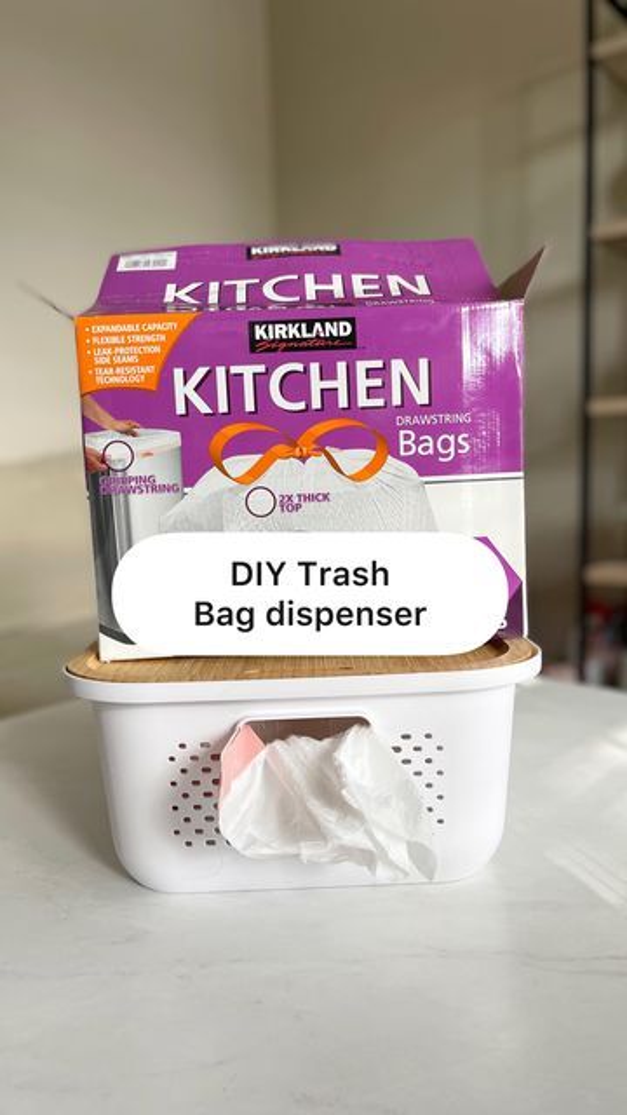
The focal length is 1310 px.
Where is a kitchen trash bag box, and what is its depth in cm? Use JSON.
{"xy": [303, 399], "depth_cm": 73.1}
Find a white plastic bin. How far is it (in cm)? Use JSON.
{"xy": [279, 699], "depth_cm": 72.7}
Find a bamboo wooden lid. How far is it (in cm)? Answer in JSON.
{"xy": [298, 668], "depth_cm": 73.9}
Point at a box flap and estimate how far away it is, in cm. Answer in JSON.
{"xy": [293, 274], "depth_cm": 79.2}
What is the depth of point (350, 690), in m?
0.724
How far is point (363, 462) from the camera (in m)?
0.733
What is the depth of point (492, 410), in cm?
73.6
